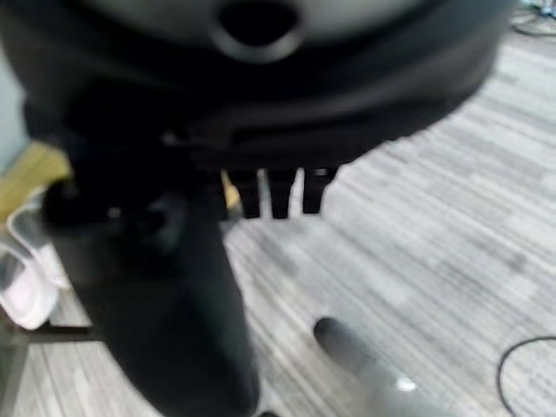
Q1. how far away is point <89, 39> from the camera in this shot
Roughly is fine.
A1. 41 mm.

Q2. how far away is point <498, 337> from the camera in this shot
Roughly is fine.
A2. 431 mm.

Q3. how far away is point <323, 331> from the camera in this shot
Roughly is fine.
A3. 499 mm.

Q4. how far away is point <241, 402> from the camera in this shot
Roughly is fine.
A4. 98 mm.

Q5. how far away is point <205, 356> from the camera in this shot
Roughly is fine.
A5. 76 mm.

Q6. how far away is point <479, 304> from the camera in this shot
Roughly is fine.
A6. 455 mm.

